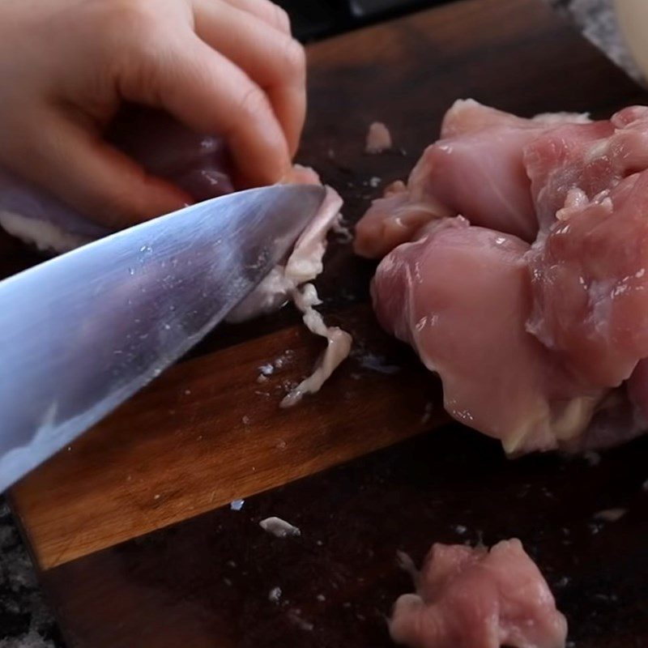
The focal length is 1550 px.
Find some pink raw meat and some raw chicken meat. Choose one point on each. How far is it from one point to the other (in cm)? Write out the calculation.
Pink raw meat: pixel (480, 334), depth ≈ 44.8 cm
Raw chicken meat: pixel (463, 179), depth ≈ 49.5 cm
Gap in the image plane ≈ 4.9 cm
Depth gap = 49.5 − 44.8 = 4.7 cm
Distance = √(gap in the image plane² + depth gap²) = √(4.9² + 4.7²) = 6.8 cm
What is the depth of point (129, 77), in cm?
48.2
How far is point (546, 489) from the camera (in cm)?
44.5
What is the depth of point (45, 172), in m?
0.50
